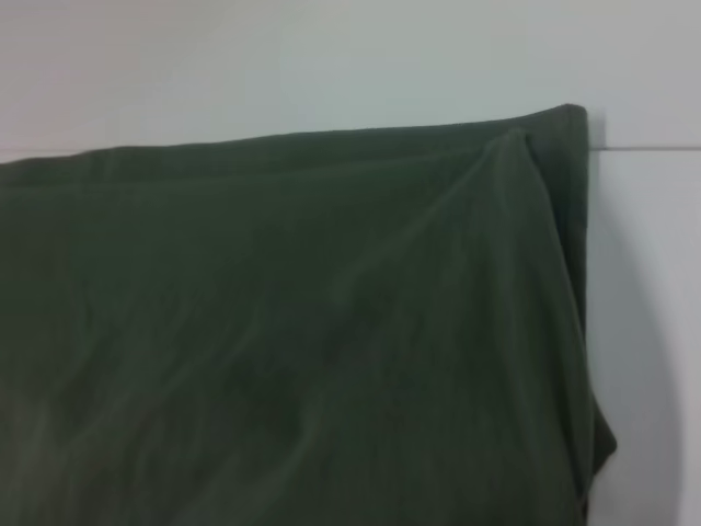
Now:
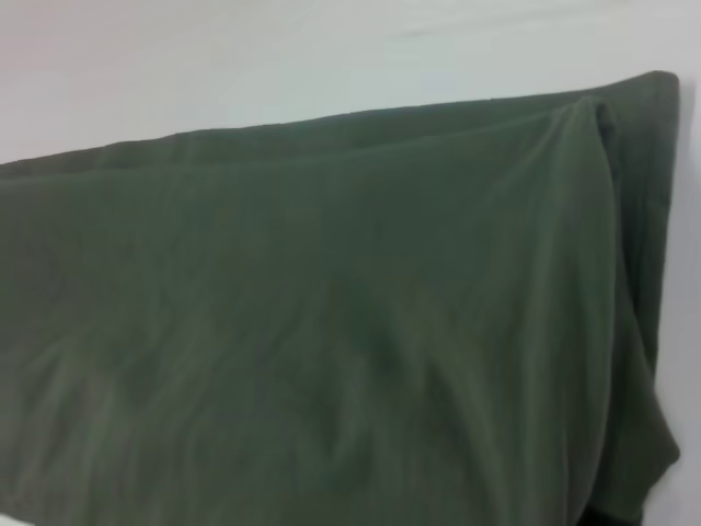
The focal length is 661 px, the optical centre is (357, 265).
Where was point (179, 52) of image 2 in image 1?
[79, 127]
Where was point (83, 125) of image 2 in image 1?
out of view
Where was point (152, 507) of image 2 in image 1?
out of view
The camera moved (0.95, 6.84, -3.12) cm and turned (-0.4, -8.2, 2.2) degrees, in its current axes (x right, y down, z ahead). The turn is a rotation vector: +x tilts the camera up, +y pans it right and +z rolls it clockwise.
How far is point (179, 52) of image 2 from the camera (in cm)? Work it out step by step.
In image 1: (79, 127)
Lens distortion: small
With the camera's turn undone = (79, 127) rotated by (0.4, 8.2, -2.2) degrees = (180, 137)
Disparity in y = 137 - 52 = 85 px
Pixels from centre = 137 - 265 = -128 px
Depth = (focal length * move down - pixels from centre * move ahead) / disparity = (661 * 6.84 - (-128) * (-3.12)) / 85 = (4521.24 - 399.36) / 85 = 4121.88 / 85 = 48.5 cm
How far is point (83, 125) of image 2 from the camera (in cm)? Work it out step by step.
In image 1: out of view, so can't triangulate
Estimated depth: about 48.6 cm
